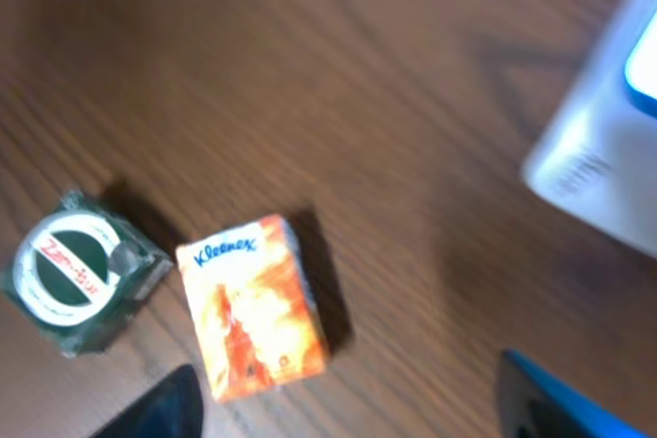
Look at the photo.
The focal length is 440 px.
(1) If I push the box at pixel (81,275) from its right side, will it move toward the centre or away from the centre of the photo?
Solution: away from the centre
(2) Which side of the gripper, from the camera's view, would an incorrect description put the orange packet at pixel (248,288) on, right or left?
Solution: right
